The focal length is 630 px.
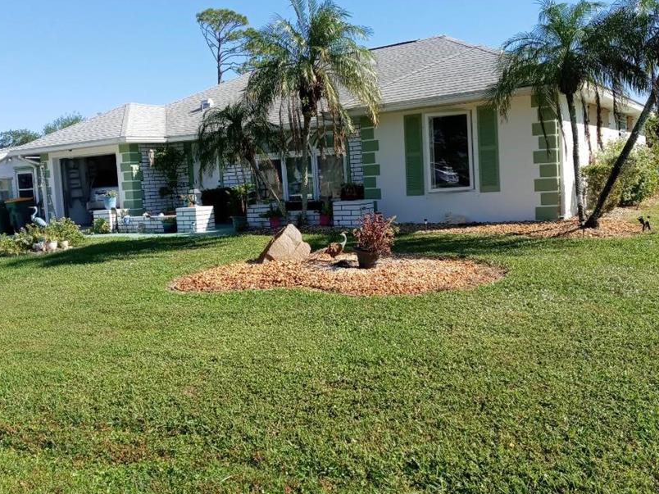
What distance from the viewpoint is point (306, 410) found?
4.43 meters

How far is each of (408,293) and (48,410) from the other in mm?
4165

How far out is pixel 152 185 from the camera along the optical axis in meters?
19.1

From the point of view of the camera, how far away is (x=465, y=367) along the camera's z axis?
495 cm

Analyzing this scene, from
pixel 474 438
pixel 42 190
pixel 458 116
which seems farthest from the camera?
pixel 42 190

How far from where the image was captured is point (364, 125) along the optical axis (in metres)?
15.1

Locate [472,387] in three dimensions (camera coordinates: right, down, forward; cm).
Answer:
(101, 100, 457)

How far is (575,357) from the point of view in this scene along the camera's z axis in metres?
5.01

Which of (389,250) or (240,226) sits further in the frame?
(240,226)

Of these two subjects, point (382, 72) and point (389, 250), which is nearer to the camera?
point (389, 250)

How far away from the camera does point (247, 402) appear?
4600mm

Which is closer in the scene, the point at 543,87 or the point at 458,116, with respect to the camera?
the point at 543,87

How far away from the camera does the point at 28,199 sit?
65.4ft

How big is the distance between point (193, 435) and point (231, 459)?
17.4 inches

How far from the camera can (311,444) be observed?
3955 millimetres

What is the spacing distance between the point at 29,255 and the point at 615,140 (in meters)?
15.5

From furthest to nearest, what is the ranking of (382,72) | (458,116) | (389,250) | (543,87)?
(382,72), (458,116), (543,87), (389,250)

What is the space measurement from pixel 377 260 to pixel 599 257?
3039 mm

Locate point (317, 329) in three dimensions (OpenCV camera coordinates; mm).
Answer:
(-119, 813, 6269)

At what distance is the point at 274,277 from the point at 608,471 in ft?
19.2

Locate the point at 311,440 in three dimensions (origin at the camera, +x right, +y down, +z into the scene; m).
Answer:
(-0.12, 1.21, 4.00)

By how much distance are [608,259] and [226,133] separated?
8.80 metres

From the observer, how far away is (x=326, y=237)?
1289 centimetres
